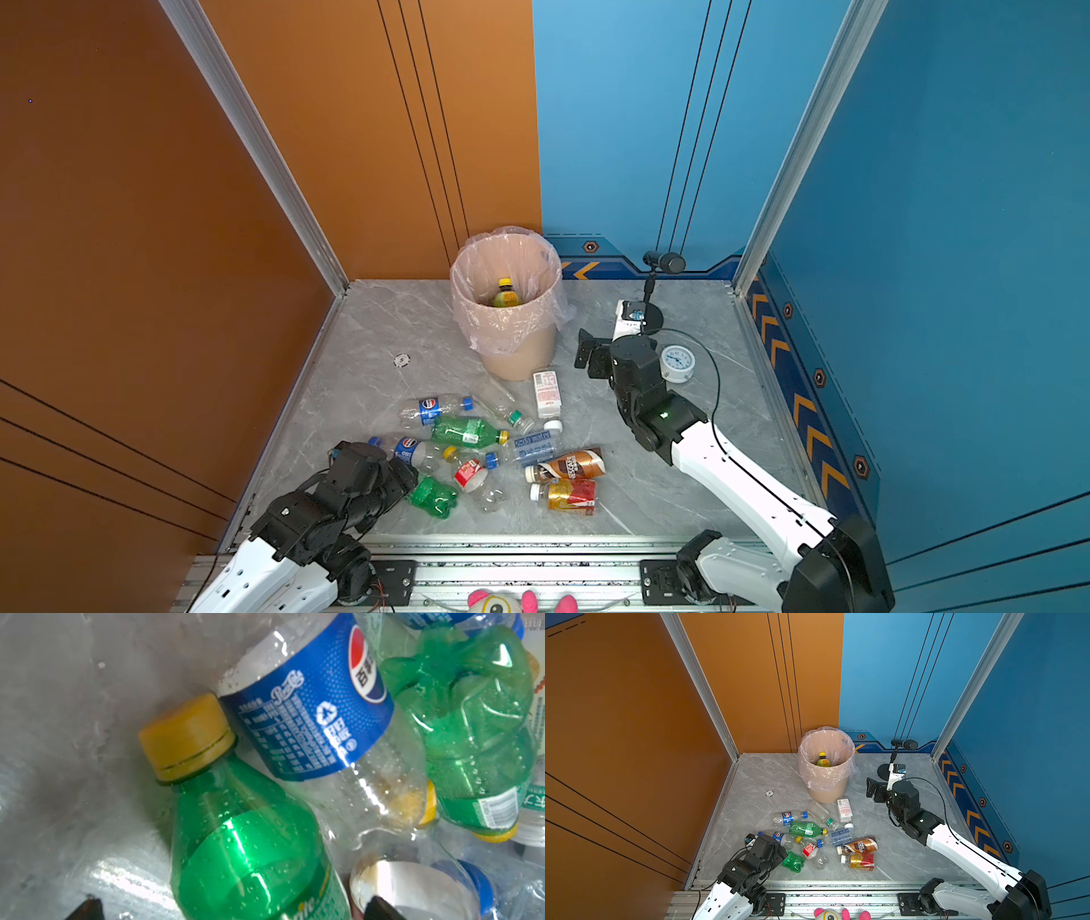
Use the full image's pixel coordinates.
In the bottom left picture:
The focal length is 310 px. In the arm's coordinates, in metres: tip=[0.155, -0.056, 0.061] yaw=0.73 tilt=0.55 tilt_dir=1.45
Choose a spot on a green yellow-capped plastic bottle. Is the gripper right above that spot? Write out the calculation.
Green yellow-capped plastic bottle: at (235, 834)
Going straight down, the gripper lands at: (232, 918)
Gap right in the picture ≈ 0.002 m
Gap up in the picture ≈ 0.023 m
Picture right, in the arm's axes = (cos(yaw), sin(yaw)) = (cos(0.73), sin(0.73)) = (0.745, 0.667)
Picture up, in the arm's axes = (-sin(yaw), cos(yaw)) = (-0.667, 0.745)
Move = gap right × picture right + gap up × picture up = 0.002 × (0.745, 0.667) + 0.023 × (-0.667, 0.745) = (-0.014, 0.018) m
Goal = tip + move = (0.155, -0.056) + (-0.014, 0.018) = (0.141, -0.038) m
Distance to move = √((-0.014)² + 0.018²) = 0.023 m
Lined up (within 0.02 m)? 0.023 ≥ 0.02, so no
